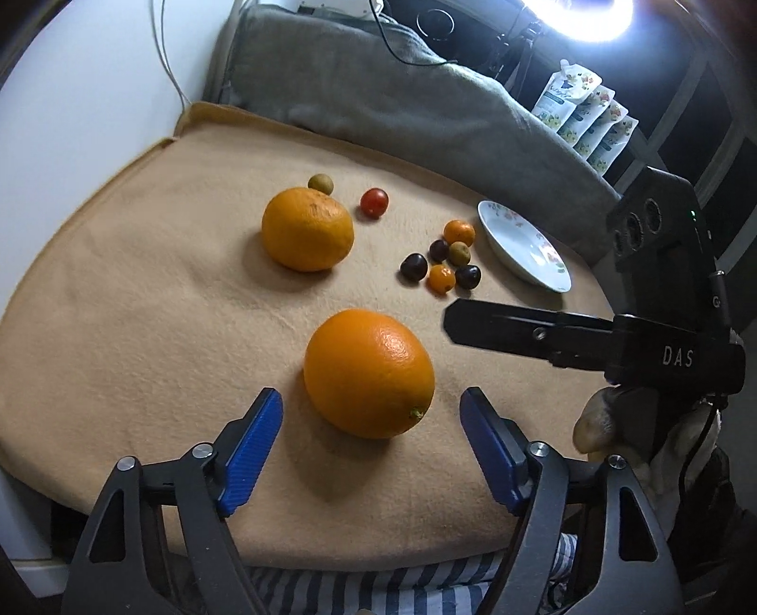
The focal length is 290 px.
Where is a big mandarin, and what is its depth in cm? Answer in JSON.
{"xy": [369, 372], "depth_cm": 12.9}
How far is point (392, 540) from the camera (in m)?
0.123
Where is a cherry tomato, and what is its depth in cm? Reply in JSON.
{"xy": [374, 201], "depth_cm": 28.4}
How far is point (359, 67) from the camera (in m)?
0.279
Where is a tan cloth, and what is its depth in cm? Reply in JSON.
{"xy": [154, 317], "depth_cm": 14.5}
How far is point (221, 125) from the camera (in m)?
0.297
